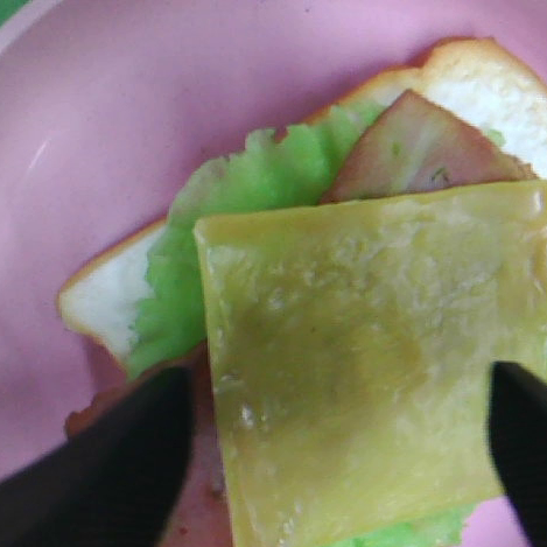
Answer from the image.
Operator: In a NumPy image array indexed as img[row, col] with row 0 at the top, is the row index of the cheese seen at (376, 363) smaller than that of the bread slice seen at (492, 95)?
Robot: No
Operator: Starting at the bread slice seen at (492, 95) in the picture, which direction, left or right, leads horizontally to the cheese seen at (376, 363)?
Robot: Left
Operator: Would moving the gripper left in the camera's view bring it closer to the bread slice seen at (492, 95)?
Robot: No
